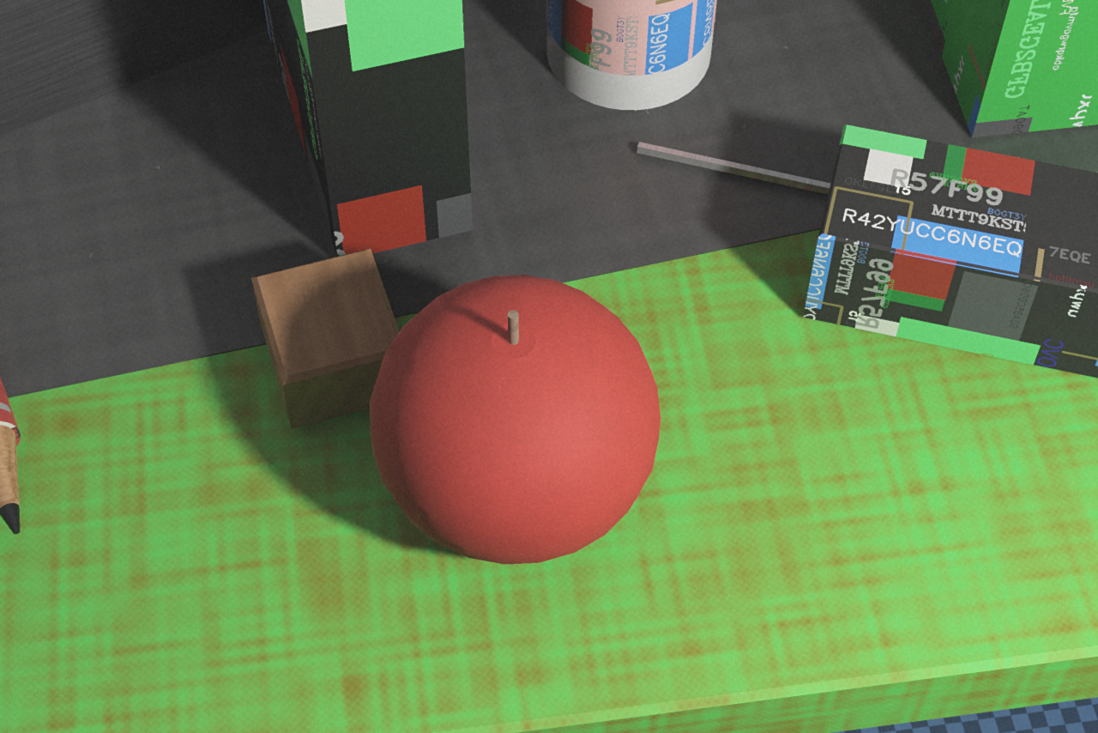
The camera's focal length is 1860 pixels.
Quick one: the surface at x=729, y=612 or the surface at x=684, y=159, which is farther out from the camera?
The surface at x=684, y=159
Which is closest to the camera between the surface at x=823, y=69 and the block @ x=326, y=334?
The block @ x=326, y=334
the surface at x=589, y=284 further than 0.29 m from cam
Return a boolean.
True
In this picture, how far from the camera is the surface at x=1033, y=193? Round it.
0.50 m
Please tell me the depth of the surface at x=311, y=415 as seen from the camera. Round it.
0.50 m
Range to the surface at x=1070, y=20? Round it.
0.52 m
